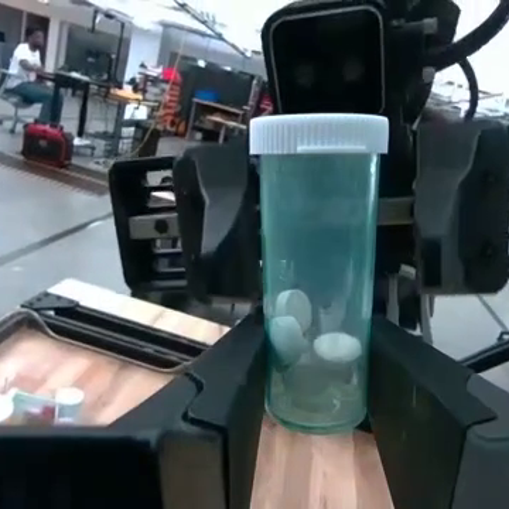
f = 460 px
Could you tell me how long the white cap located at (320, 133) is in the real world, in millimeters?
27 millimeters

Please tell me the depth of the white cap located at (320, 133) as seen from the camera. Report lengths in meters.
0.084 meters

